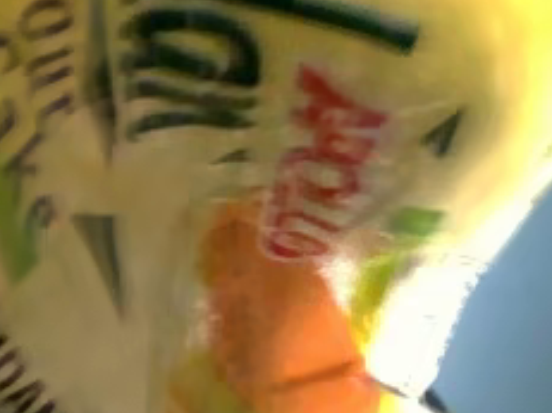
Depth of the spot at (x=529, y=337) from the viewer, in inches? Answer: 4.5 inches.
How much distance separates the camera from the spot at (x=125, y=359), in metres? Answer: 0.085 metres.
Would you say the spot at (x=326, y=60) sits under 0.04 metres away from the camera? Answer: No.
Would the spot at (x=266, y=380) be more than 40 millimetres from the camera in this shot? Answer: Yes.
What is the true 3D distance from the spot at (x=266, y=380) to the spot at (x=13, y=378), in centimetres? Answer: 3.0 centimetres.
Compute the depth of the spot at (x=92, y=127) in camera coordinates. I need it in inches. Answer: 3.3 inches.
